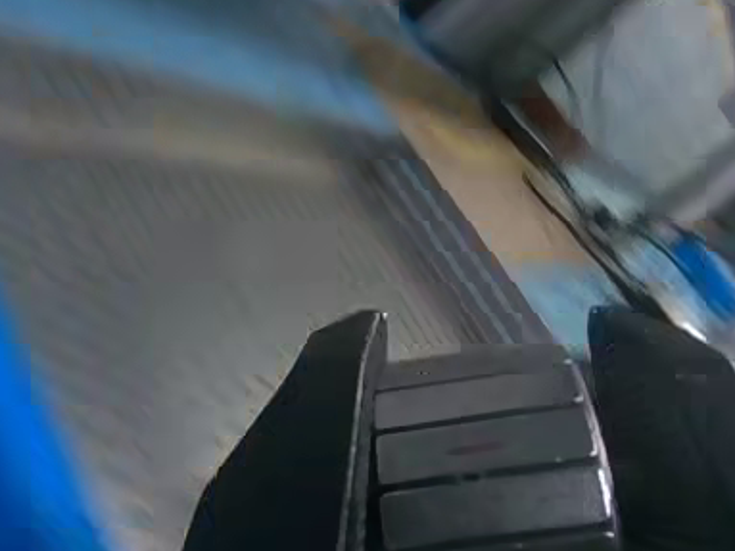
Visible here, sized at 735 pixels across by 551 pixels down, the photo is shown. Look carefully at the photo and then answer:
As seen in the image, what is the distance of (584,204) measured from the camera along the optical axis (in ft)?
3.467

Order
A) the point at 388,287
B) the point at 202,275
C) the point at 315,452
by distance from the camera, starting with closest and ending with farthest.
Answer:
the point at 315,452, the point at 202,275, the point at 388,287

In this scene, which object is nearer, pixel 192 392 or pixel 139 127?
pixel 192 392

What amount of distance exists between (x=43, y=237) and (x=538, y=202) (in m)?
0.712

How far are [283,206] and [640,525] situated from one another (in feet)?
1.163

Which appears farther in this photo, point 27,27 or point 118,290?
point 27,27

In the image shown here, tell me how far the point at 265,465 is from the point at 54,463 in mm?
96

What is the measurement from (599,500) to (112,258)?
0.812ft

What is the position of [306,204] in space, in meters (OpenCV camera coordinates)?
(-0.035, -0.041, 0.438)

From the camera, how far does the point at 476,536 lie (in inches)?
2.78

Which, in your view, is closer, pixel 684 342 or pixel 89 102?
pixel 684 342

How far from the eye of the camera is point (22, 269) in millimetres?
249

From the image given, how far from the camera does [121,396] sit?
0.811 ft

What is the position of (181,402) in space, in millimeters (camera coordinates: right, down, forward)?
(-64, 44, 266)

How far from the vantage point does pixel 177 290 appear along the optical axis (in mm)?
304

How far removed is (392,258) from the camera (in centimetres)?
48.1

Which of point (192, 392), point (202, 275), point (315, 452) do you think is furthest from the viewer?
point (202, 275)

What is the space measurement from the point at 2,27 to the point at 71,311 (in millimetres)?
146

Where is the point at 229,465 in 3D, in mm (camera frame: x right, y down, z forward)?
(-12, 17, 69)

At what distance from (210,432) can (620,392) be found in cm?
20.7

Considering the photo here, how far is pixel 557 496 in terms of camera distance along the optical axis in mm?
71

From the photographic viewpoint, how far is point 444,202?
1.769 ft

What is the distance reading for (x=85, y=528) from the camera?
0.142 meters
